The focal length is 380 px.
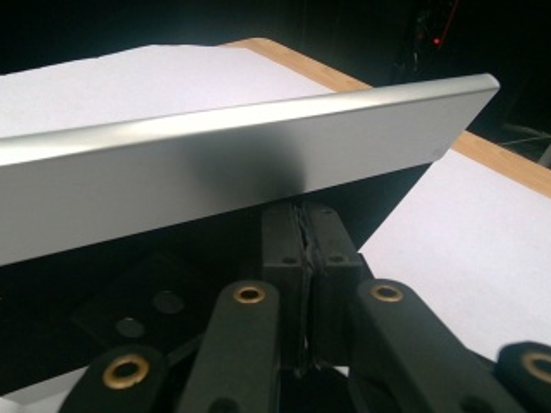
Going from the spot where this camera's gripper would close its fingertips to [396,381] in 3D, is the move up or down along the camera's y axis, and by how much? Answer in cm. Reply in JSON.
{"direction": "down", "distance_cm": 1.9}

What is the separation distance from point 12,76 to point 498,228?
0.473 m

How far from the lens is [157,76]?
41.5 cm

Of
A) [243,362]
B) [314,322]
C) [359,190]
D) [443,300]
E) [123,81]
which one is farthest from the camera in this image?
[123,81]

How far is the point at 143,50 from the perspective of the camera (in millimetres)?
461

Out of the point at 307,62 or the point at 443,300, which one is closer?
the point at 443,300

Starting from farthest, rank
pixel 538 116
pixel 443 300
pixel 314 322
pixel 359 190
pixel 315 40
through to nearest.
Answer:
pixel 315 40 > pixel 538 116 > pixel 443 300 > pixel 359 190 > pixel 314 322

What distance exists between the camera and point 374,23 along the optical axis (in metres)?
1.527

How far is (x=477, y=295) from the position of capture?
0.242 metres

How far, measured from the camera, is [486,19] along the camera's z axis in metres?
1.441

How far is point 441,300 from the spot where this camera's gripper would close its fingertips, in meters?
0.165

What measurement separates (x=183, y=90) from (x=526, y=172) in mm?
362

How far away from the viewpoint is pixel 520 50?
135.4 centimetres

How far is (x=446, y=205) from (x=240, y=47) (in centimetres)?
36.1

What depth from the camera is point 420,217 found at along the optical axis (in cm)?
29.2

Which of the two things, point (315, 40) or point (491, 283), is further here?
point (315, 40)

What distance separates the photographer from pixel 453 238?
0.278m

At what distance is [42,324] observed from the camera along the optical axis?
130 millimetres

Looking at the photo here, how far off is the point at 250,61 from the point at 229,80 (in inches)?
2.69

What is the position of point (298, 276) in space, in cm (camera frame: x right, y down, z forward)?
(0.5, 1.4, 7.6)

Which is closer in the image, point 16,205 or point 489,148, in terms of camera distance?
point 16,205

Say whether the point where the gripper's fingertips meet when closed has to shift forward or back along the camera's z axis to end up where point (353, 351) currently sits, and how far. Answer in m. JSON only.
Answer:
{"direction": "back", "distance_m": 0.039}

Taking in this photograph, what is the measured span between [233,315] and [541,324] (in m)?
0.243

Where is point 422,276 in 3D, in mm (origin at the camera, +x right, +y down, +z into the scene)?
(97, 46, 248)

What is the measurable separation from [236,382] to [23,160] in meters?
0.061

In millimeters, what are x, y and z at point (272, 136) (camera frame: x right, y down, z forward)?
(-1, -14, 76)

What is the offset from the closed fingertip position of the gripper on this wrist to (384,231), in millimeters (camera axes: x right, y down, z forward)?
(74, 12, 162)
